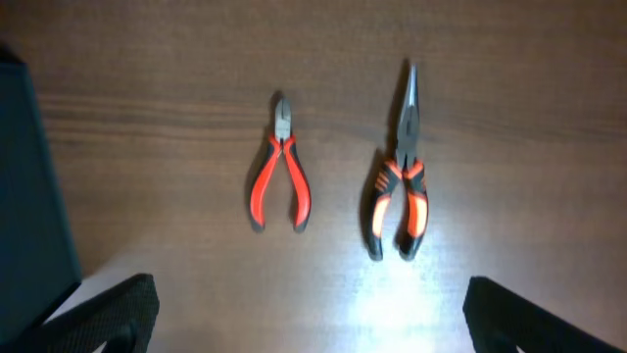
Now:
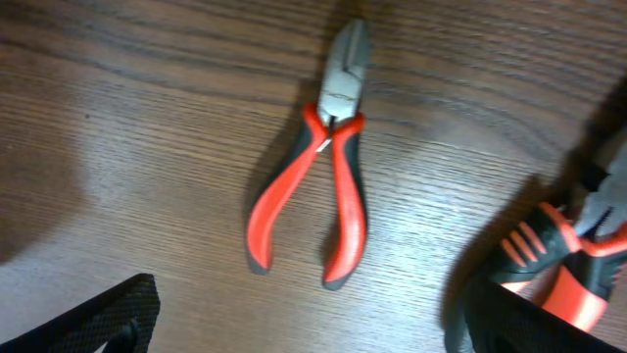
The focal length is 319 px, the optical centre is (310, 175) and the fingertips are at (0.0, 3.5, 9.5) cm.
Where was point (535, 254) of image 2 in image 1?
[386, 184]
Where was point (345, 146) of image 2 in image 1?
[290, 151]
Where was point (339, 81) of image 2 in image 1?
[281, 123]
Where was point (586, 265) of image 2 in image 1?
[409, 184]
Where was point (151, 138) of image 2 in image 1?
[192, 169]
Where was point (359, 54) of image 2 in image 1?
[287, 111]
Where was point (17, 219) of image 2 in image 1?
[104, 239]
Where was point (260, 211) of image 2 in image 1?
[254, 195]
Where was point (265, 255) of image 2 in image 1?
[261, 219]
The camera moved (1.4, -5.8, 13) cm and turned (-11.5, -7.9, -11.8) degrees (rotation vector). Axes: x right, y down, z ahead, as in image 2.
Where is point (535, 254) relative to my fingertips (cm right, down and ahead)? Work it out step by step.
Same point in image 1: (386, 184)
Lens distortion: small
With the camera's turn undone = (386, 184) rotated by (11.5, 7.9, 11.8) degrees = (438, 140)
Shift in y = 140 − 254 = -114 px
Pixels from centre = 140 − 175 = -35 px
Depth = (focal length × move down − pixels from centre × move ahead) / shift = (319 × (-5.8) − (-35) × 13) / (-114) = (-1850.2 − (-455)) / (-114) = -1395.2 / (-114) = 12.2 cm
Right of the camera = (x − centre x) × depth / focal length = (535 − 310) × 12.2 / 319 = 8.6 cm
Down from the camera = (y − centre y) × depth / focal length = (254 − 175) × 12.2 / 319 = 3.0 cm
From the fingertips = (right, down, depth) − fingertips = (8.6, 3.0, 12.2) − (0.0, 3.5, 9.5) = (8.6, -0.5, 2.7) cm
Is that point where the fingertips would close? no
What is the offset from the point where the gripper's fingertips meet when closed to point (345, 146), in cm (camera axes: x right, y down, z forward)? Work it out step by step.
Same point in image 1: (290, 151)
Lens distortion: small
With the camera's turn undone = (290, 151) rotated by (11.5, 7.9, 11.8) degrees = (346, 86)
Shift in y = 86 − 146 = -60 px
Pixels from centre = 86 − 175 = -89 px
Depth = (focal length × move down − pixels from centre × move ahead) / shift = (319 × (-5.8) − (-89) × 13) / (-60) = (-1850.2 − (-1157)) / (-60) = -693.2 / (-60) = 11.6 cm
Right of the camera = (x − centre x) × depth / focal length = (345 − 310) × 11.6 / 319 = 1.3 cm
Down from the camera = (y − centre y) × depth / focal length = (146 − 175) × 11.6 / 319 = -1.1 cm
From the fingertips = (right, down, depth) − fingertips = (1.3, -1.1, 11.6) − (0.0, 3.5, 9.5) = (1.3, -4.6, 2.1) cm
Is that point where the fingertips would close? no
